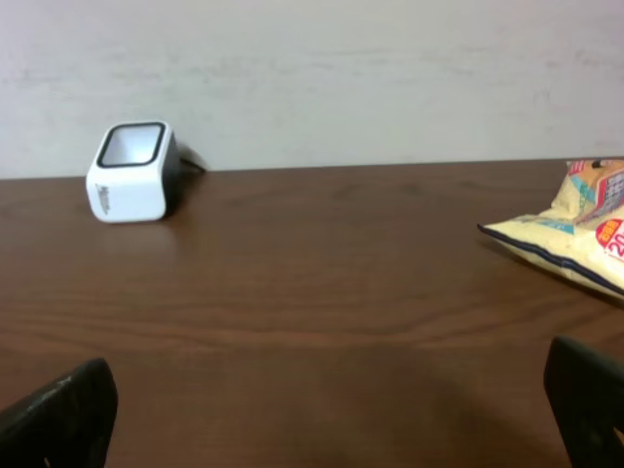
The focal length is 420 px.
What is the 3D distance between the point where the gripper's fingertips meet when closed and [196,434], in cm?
20.9

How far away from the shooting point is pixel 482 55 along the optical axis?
0.52 m

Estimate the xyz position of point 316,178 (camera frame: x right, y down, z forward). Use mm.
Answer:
(7, -76, 584)

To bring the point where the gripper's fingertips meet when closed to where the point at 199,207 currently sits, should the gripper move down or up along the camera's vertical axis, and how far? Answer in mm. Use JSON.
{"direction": "up", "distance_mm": 68}

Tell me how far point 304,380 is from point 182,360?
9.6 centimetres

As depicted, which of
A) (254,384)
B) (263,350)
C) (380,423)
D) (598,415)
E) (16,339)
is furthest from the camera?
(16,339)

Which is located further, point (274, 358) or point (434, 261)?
point (434, 261)

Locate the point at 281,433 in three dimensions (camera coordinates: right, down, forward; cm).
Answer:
(-1.9, 12.5, 26.5)

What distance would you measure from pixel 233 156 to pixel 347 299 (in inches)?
12.79

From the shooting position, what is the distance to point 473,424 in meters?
0.26

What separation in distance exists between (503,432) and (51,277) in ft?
1.37

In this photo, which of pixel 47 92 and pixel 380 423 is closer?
pixel 380 423

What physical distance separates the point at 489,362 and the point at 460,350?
21mm

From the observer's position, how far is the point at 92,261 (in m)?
0.44

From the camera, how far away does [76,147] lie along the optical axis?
1.998ft

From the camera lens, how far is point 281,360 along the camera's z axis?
31.4 centimetres

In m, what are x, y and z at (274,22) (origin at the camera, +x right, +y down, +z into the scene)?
(-0.044, -0.254, 0.506)

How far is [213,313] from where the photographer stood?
0.36 meters

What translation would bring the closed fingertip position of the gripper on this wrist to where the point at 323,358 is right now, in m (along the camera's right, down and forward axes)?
(0.007, 0.058, 0.219)

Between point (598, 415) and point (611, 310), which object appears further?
point (611, 310)

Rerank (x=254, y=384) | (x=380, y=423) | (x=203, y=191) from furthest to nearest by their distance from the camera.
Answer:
(x=203, y=191), (x=254, y=384), (x=380, y=423)

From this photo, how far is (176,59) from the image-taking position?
535 mm

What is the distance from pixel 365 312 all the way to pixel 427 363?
0.223ft

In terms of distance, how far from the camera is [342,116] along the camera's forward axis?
0.57m

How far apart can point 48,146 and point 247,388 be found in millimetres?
516

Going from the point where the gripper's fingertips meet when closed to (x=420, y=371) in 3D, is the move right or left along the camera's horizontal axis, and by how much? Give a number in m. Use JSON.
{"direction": "right", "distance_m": 0.076}

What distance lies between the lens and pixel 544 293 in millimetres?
359
